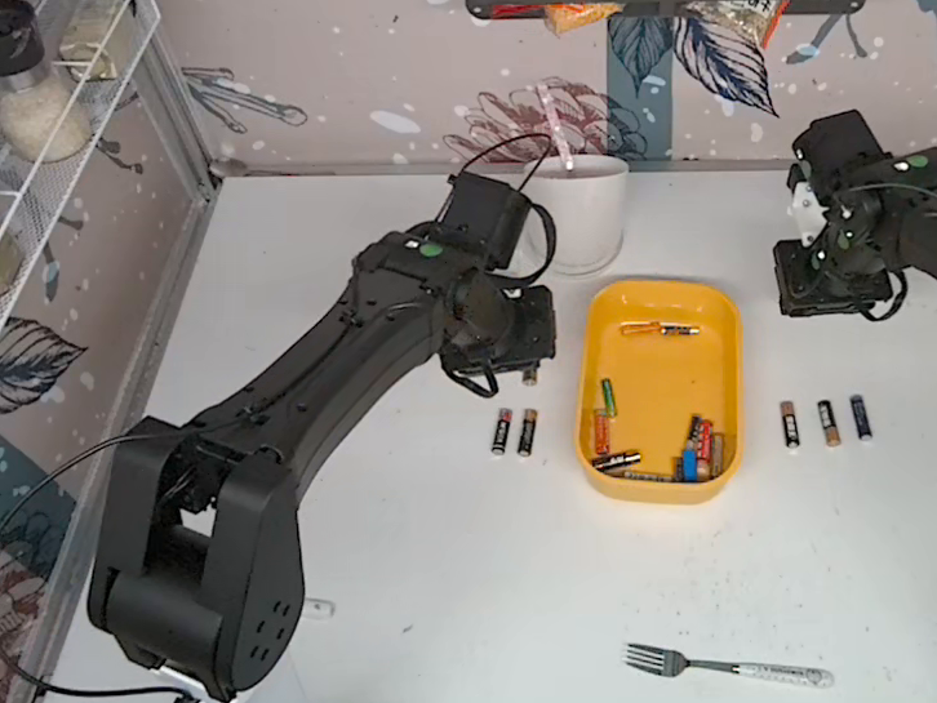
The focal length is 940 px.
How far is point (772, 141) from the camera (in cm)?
125.7
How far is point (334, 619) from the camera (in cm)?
86.5
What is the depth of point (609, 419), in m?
0.995
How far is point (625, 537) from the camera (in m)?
0.917
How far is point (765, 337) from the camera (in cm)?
106.5
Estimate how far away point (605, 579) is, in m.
0.896
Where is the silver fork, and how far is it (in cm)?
(667, 662), 83.6 cm
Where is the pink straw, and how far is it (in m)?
(559, 143), 1.099 m
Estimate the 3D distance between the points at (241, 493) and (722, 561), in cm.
55.6
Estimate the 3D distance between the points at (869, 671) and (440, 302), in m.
0.526
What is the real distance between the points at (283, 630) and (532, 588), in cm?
42.3
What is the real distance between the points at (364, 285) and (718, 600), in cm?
47.5
